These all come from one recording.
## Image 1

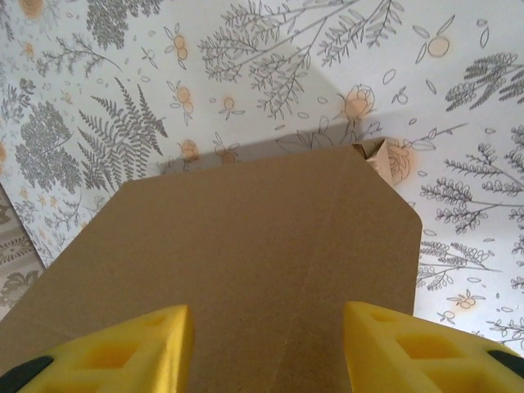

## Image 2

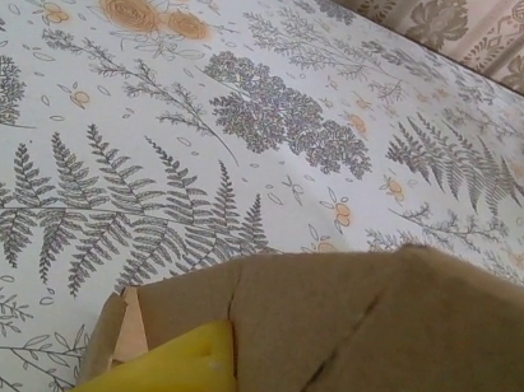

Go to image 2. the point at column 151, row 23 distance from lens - 31.9 centimeters
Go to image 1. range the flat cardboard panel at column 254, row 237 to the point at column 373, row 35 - 12.4 centimeters
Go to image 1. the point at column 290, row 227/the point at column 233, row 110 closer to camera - the point at column 290, row 227
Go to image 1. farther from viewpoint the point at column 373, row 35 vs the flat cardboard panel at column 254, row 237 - the point at column 373, row 35
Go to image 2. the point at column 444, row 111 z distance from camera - 45.7 centimeters
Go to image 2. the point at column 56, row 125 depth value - 23.6 centimeters
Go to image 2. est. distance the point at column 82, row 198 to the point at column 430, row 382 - 19.7 centimeters
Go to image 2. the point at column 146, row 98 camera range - 27.7 centimeters
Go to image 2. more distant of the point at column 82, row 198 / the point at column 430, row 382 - the point at column 82, row 198
